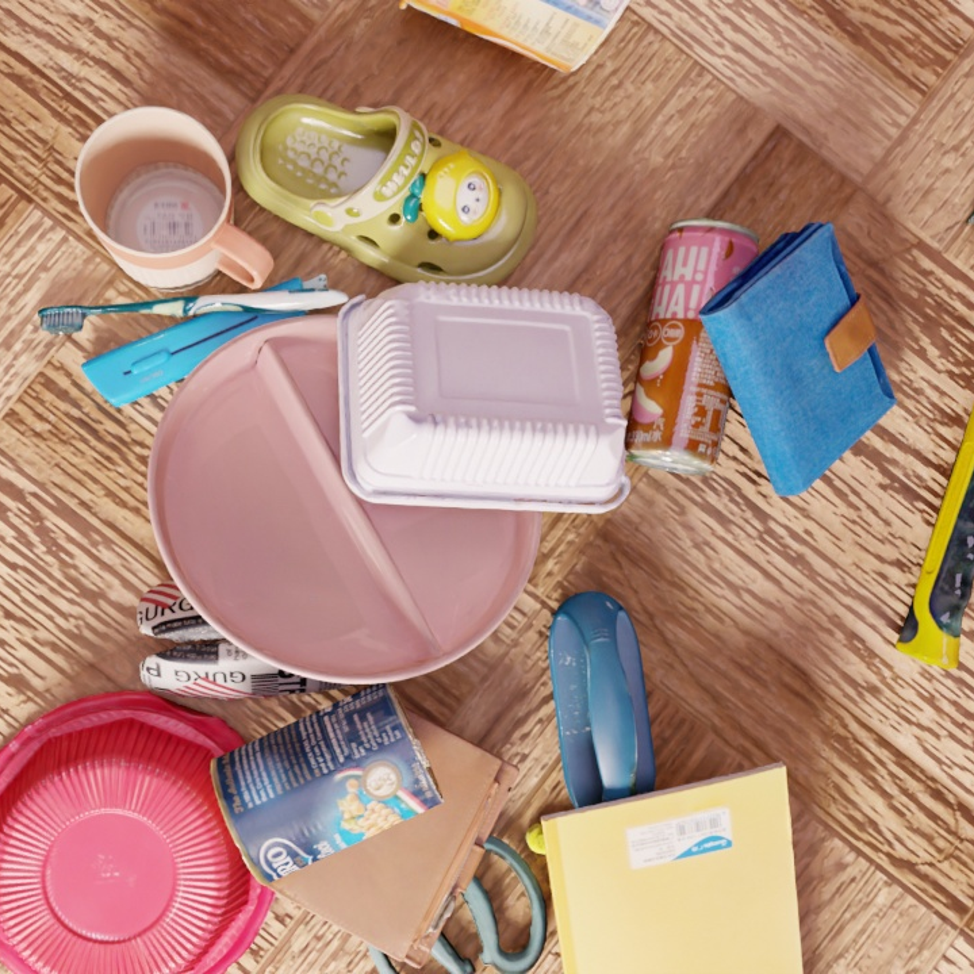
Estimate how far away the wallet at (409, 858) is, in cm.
73.0
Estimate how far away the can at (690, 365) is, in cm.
75.3
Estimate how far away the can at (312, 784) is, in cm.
68.6
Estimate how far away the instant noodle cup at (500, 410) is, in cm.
71.7
